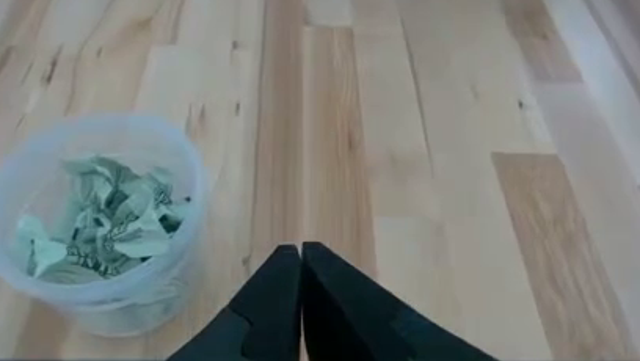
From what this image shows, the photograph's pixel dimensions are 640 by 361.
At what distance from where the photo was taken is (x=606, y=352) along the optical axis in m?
0.286

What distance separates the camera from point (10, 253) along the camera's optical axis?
20.8 cm

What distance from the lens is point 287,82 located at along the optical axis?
40.4cm

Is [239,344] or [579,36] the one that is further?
[579,36]

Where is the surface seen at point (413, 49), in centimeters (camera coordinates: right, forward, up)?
(7.7, 43.9, 11.0)

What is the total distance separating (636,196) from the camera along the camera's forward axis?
35.3 cm

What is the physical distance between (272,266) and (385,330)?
2.9 centimetres

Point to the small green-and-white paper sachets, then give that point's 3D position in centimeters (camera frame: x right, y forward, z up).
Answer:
(101, 211), at (-11.0, 24.4, -1.5)

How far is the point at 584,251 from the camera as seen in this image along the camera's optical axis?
324 mm

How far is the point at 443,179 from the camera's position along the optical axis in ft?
1.157

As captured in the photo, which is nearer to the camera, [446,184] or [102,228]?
[102,228]

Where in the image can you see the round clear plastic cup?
(3, 229)

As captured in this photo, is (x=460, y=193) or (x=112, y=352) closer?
(x=112, y=352)

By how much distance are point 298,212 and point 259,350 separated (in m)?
0.267

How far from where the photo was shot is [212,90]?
394 millimetres

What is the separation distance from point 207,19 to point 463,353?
440 millimetres

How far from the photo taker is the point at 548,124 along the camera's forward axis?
39.0cm

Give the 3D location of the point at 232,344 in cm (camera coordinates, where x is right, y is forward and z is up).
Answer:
(-1.1, 6.2, -2.0)

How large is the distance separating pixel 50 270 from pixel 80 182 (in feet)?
0.196
